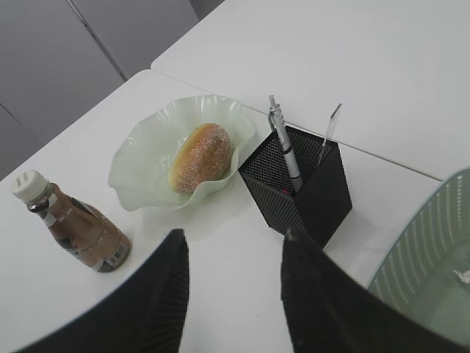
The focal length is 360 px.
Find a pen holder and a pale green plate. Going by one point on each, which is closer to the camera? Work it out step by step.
Pen holder: pixel (320, 205), depth ≈ 35.1 cm
Pale green plate: pixel (142, 159), depth ≈ 56.2 cm
Depths: 35.1 < 56.2
Answer: pen holder
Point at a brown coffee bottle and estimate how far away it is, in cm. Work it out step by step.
Pixel: (77, 226)
Opposite edges: (14, 179), (123, 261)
Size in the image = √((123 - 14)² + (261 - 179)²) = 136 px
Physical size ≈ 16.4 cm
Distance = focal length × physical size / size in the image = 360 × 16.4 / 136 = 43.4 cm
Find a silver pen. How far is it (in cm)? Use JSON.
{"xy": [276, 119], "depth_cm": 36.3}
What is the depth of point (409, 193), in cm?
39.6
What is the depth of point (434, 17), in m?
0.58
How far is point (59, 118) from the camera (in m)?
1.31
